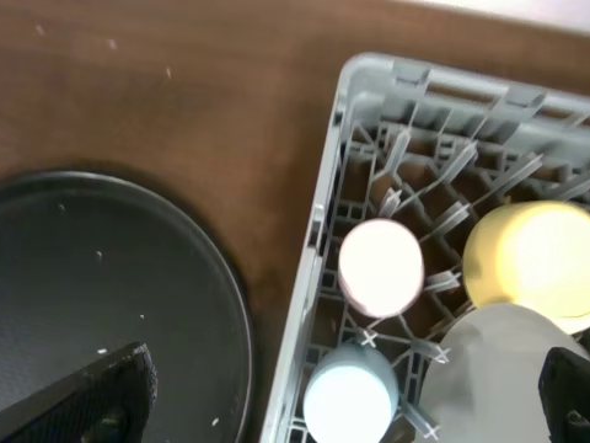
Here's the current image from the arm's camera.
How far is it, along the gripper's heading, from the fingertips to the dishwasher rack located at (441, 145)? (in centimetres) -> 32.4 centimeters
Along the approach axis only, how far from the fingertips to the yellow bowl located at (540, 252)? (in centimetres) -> 19.0 centimeters
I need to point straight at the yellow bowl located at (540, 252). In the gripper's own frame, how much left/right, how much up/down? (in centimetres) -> 14.7 centimeters right, 7.5 centimeters down
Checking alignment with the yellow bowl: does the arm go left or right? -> right
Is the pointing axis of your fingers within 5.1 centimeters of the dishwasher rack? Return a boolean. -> false
